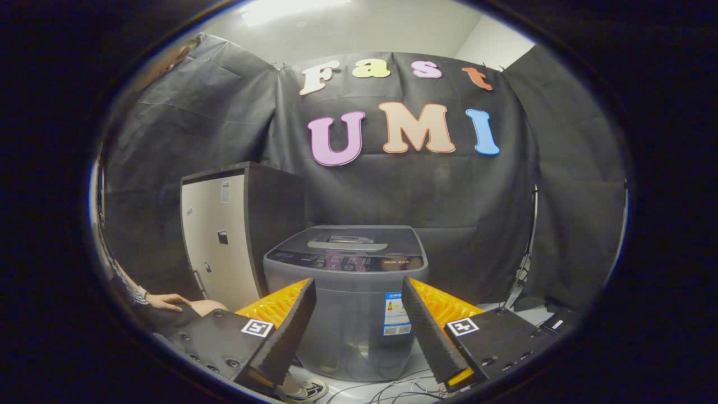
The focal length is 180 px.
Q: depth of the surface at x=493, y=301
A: around 76.7 centimeters
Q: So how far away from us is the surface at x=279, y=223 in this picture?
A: around 48.7 centimeters
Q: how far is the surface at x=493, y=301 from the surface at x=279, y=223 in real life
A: around 122.3 centimeters
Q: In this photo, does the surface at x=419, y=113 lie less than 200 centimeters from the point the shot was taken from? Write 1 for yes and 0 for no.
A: 1
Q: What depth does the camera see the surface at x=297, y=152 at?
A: around 87.1 centimeters
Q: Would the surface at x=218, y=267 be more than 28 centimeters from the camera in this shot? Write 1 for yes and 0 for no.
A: 1
